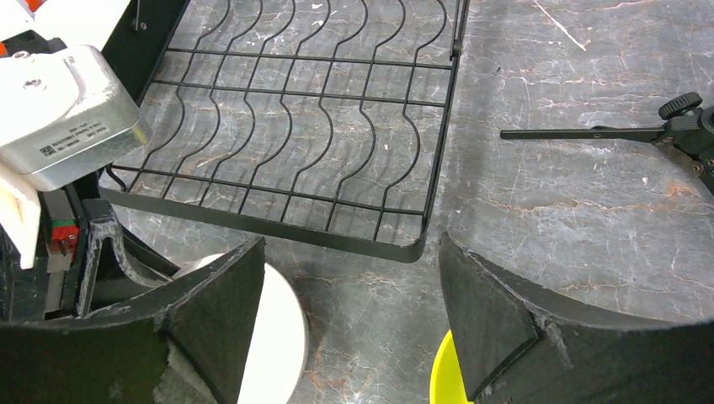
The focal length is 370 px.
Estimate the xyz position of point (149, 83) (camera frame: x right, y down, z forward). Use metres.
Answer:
(-0.194, -0.113, 0.341)

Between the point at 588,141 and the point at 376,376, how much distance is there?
0.234 metres

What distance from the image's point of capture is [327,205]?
11.60 inches

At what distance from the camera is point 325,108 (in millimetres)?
327

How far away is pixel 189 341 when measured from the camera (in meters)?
0.080

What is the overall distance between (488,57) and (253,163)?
0.226 meters

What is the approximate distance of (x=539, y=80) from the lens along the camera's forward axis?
0.301 m

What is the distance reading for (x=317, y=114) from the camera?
327 mm

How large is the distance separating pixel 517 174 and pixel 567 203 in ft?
0.132

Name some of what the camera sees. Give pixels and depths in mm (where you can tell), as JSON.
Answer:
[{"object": "lime green bowl", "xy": [444, 374], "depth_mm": 197}, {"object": "rack", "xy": [321, 143], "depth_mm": 315}, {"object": "white bowl", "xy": [281, 337]}]

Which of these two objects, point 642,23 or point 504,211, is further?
point 642,23

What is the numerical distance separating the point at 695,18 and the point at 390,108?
0.845 ft

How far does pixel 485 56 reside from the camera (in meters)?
0.317

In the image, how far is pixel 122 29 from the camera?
309 mm

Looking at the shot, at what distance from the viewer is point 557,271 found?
24.9 centimetres

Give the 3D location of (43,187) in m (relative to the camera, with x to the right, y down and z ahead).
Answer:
(-0.112, -0.006, 0.130)

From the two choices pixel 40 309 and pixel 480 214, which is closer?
pixel 40 309
